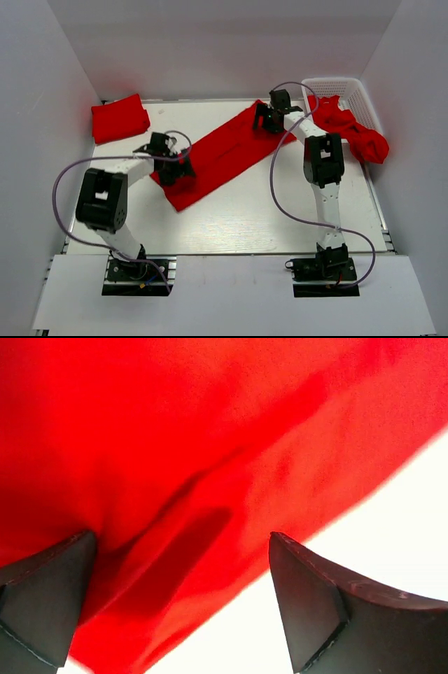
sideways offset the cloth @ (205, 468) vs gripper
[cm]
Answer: Right: 1.2 centimetres.
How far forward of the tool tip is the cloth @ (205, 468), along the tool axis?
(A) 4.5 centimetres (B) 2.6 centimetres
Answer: B
